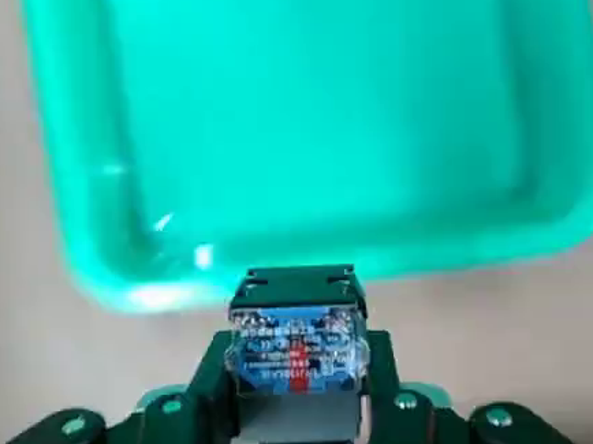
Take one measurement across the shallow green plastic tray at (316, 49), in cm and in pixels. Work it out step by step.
Real span ≈ 26.5 cm
Edges: (37, 80), (590, 1)
Span in pixels = √((590 − 37)² + (80 − 1)²) = 559 px
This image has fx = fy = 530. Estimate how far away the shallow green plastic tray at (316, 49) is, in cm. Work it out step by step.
Distance from the camera = focal length × real span ÷ span in pixels = 530 × 26.5 ÷ 559 = 25.1 cm
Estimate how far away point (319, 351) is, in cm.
13.0
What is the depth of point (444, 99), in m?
0.267
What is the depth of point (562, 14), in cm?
23.8
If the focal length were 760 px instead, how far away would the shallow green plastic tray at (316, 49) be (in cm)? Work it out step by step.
Distance from the camera = focal length × real span ÷ span in pixels = 760 × 26.5 ÷ 559 = 36.0 cm
